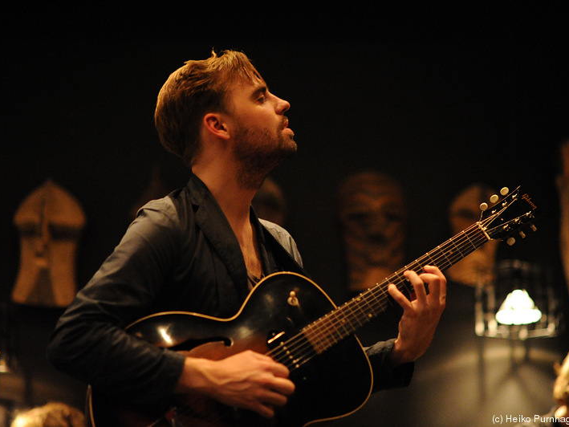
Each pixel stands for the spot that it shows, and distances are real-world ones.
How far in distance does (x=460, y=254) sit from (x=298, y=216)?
282 centimetres

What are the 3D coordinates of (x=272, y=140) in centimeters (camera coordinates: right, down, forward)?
(-3, -21, 184)

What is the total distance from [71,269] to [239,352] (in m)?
3.03

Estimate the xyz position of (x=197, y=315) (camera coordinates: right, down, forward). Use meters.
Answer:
(-0.21, 0.24, 1.54)

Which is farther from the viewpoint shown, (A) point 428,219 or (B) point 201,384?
(A) point 428,219

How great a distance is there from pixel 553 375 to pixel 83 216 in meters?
3.39

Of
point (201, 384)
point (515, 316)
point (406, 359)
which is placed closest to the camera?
point (201, 384)

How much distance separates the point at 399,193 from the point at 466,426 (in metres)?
1.65

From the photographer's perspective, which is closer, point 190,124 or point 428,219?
point 190,124

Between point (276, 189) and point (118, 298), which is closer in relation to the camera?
point (118, 298)

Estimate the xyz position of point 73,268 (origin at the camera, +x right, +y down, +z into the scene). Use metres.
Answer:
(-1.40, 0.36, 4.26)

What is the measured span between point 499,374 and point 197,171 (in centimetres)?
328

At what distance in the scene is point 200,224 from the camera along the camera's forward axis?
1.72 metres

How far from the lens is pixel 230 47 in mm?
4614

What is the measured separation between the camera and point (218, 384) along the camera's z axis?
1.42 m

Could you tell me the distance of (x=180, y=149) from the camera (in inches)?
78.1

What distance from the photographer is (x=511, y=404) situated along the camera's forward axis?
171 inches

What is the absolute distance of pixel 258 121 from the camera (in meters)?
1.85

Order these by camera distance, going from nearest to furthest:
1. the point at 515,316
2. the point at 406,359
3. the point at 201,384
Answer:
the point at 201,384
the point at 406,359
the point at 515,316

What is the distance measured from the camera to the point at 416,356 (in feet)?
5.88

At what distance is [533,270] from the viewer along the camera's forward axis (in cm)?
448

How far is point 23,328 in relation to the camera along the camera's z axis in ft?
14.4

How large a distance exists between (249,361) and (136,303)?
0.30 metres
